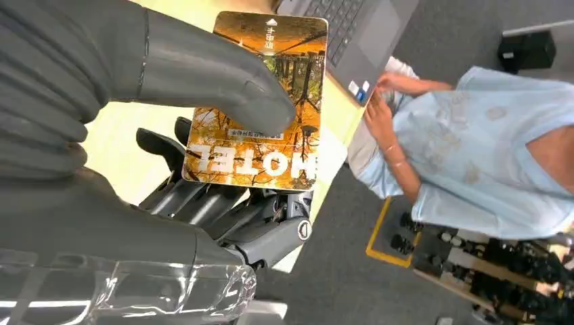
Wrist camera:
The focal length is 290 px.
Along the optical axis, pixel (407, 146) is offset behind pixel (336, 32) by 34.2 cm.
The range offset of pixel (309, 304) beyond the hotel key card at (308, 95) is 137.6 cm.
Pixel (545, 42) sits 194.2 cm from the camera.
The estimated depth of pixel (145, 189) from the camera is 38.2 cm.
The range from the camera to pixel (365, 252) is 171.1 cm.
The real-world distance between pixel (497, 138) and the hotel key card at (308, 95) is approximately 72.4 cm.
The direct distance between pixel (545, 42) and pixel (365, 252) works out to 185.1 cm.
